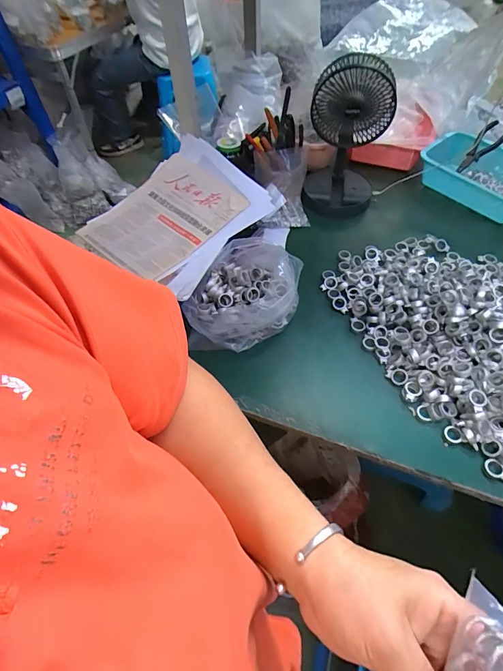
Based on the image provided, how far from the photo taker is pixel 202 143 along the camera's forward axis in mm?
828

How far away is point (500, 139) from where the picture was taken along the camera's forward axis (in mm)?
854

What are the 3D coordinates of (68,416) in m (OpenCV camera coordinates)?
(-0.073, 0.032, 0.151)

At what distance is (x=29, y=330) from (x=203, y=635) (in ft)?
0.504

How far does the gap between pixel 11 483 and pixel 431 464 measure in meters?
0.567

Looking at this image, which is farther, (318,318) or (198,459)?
(318,318)

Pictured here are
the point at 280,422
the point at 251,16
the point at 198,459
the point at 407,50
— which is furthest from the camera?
the point at 407,50

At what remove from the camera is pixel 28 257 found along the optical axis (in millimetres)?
162

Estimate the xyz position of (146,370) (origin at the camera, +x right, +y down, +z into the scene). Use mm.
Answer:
(-68, 23, 246)

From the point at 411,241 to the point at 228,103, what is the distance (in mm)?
564

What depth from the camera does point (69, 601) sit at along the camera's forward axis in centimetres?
13.2

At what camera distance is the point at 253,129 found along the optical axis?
904 mm

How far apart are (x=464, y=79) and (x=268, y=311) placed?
417 millimetres

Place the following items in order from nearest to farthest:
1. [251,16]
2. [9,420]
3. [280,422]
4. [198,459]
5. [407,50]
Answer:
[9,420] < [198,459] < [280,422] < [251,16] < [407,50]

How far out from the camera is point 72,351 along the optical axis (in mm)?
166

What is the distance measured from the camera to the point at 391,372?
634 mm

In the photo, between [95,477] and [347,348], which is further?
[347,348]

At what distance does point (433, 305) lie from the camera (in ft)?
2.160

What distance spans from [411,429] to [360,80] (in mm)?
645

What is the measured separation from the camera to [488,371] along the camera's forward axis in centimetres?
55.8

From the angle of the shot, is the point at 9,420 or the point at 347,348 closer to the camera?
the point at 9,420

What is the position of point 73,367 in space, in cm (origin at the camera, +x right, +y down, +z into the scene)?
(-7.7, 1.4, 16.3)

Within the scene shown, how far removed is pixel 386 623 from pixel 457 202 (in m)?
0.895
